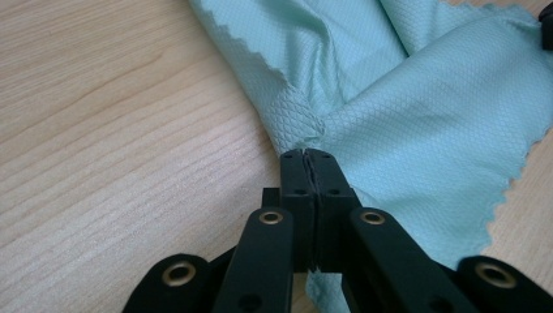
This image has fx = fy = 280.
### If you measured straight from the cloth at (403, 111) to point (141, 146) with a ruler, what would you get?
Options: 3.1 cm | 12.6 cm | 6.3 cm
12.6 cm

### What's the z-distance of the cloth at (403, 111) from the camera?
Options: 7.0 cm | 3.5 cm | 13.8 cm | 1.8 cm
13.8 cm

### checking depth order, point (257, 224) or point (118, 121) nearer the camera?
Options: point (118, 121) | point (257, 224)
point (257, 224)

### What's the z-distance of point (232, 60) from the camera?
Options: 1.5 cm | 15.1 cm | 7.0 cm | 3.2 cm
15.1 cm

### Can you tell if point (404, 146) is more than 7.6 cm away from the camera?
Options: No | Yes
Yes

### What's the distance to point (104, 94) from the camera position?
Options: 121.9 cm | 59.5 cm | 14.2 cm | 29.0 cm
14.2 cm

